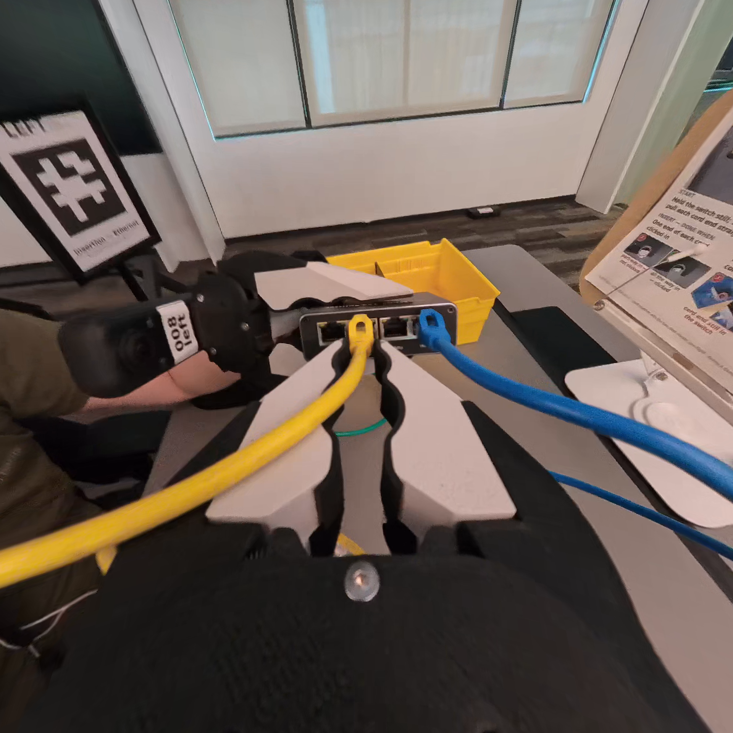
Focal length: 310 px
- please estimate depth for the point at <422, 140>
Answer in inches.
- 97.7 inches
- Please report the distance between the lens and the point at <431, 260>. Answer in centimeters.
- 62.2 centimeters
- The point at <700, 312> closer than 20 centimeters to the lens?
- no
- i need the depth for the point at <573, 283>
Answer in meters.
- 1.962 meters
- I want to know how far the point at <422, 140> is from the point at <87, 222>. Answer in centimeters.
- 257.6 centimeters
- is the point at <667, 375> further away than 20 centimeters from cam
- yes
